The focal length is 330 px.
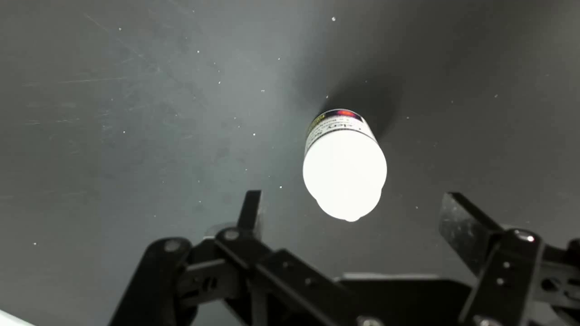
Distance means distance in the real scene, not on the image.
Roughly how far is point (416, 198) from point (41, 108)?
0.354 m

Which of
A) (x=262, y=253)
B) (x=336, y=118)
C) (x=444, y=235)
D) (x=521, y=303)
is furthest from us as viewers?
(x=336, y=118)

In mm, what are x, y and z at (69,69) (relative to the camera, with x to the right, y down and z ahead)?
(-191, -82, 286)

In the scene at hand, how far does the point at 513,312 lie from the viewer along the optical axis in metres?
0.073

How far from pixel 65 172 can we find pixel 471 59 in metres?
0.378

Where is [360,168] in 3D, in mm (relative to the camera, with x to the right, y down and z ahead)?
(43, 2, 207)

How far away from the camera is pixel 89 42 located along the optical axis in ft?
0.907

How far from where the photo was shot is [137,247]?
35.7cm

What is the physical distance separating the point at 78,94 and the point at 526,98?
1.245 feet

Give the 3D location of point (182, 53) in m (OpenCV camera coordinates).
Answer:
(-0.090, -0.092, 0.274)

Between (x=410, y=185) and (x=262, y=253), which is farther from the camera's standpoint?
(x=410, y=185)

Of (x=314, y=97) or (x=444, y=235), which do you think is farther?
(x=314, y=97)

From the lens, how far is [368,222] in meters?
0.324

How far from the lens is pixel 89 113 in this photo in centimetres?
30.1

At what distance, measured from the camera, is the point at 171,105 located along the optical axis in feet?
0.958

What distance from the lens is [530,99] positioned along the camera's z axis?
268 millimetres

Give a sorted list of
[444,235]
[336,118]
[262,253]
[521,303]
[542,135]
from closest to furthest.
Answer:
[521,303]
[262,253]
[444,235]
[336,118]
[542,135]

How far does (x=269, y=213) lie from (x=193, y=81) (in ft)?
0.464

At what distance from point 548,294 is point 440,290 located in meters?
0.052

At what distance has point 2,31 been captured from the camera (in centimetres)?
27.8

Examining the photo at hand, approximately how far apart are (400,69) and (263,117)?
0.393ft

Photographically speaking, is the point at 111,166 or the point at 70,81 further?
the point at 111,166

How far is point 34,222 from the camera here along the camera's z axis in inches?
13.93
